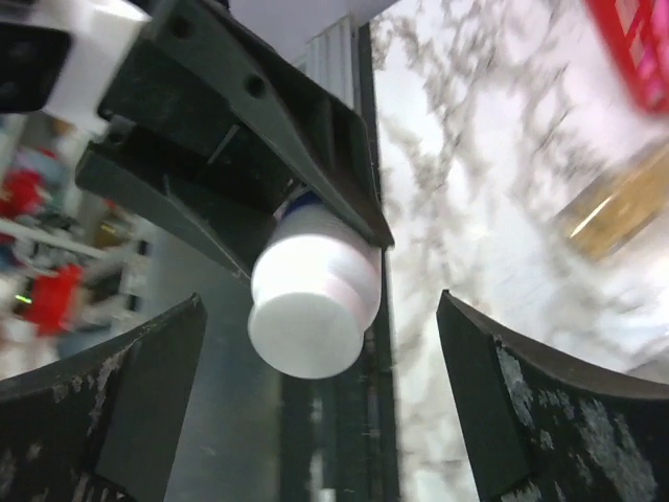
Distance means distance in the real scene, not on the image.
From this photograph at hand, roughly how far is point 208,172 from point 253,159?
0.02 m

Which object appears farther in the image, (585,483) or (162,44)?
(162,44)

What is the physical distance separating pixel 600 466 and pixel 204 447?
58.2 cm

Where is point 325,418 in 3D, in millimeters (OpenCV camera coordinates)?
(-13, 181, 447)

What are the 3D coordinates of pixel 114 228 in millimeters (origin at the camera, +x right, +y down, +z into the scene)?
(-1245, -138, 2277)

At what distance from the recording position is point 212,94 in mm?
180

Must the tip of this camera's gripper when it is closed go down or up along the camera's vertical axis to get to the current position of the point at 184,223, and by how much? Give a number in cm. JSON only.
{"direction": "up", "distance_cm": 3.3}

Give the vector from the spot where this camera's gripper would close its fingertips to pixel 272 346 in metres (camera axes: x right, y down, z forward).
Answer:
(-0.016, 0.013, -0.008)

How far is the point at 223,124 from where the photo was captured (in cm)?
19.1

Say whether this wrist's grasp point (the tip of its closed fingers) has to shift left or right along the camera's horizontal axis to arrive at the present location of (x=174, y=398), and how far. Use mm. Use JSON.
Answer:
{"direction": "left", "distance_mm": 42}

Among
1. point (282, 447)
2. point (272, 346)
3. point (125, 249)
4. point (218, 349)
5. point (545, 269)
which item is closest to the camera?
point (272, 346)

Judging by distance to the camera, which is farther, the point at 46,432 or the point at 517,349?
the point at 517,349

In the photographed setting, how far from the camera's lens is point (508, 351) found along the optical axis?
91 millimetres

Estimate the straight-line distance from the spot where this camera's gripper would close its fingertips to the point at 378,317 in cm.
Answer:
30.9

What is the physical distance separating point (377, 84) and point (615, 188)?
14.13 inches

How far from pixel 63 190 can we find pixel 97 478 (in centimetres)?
259.0

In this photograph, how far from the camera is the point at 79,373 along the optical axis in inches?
3.21

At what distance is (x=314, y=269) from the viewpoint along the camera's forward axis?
0.447 feet

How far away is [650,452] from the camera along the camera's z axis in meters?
0.05

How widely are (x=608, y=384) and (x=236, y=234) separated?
162mm

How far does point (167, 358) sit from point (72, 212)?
2505mm

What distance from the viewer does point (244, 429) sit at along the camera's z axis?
515mm

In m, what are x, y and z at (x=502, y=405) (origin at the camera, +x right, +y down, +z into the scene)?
(0.037, 0.034, 0.092)

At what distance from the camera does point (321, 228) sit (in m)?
0.15

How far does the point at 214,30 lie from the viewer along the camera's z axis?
149 millimetres

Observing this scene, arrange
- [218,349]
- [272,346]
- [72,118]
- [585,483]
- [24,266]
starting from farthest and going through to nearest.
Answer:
1. [24,266]
2. [218,349]
3. [72,118]
4. [272,346]
5. [585,483]

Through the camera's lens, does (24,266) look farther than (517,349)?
Yes
